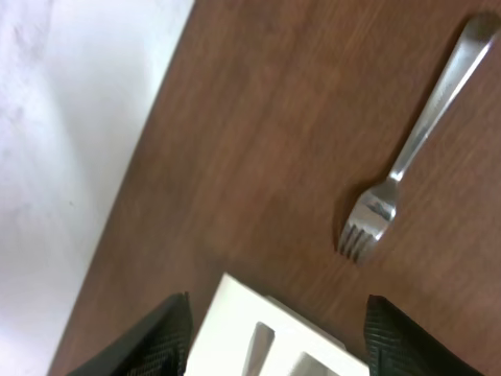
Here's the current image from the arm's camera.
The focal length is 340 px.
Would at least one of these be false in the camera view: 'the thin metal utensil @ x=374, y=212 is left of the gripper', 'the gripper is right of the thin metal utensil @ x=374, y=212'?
Yes
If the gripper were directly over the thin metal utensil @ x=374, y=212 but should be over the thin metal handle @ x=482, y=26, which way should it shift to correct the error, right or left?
Right
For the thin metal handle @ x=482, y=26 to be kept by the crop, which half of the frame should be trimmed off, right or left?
Left
